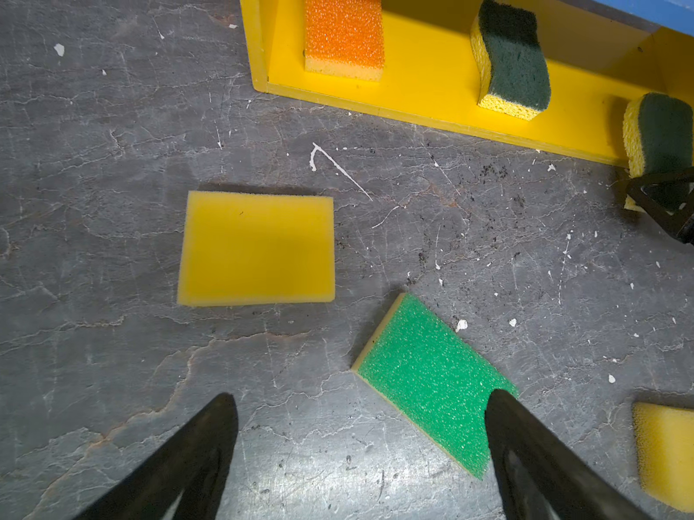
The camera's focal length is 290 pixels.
Q1. Camera distance of the green sponge at column 429, row 378 (centimeters)?
A1. 21.4 cm

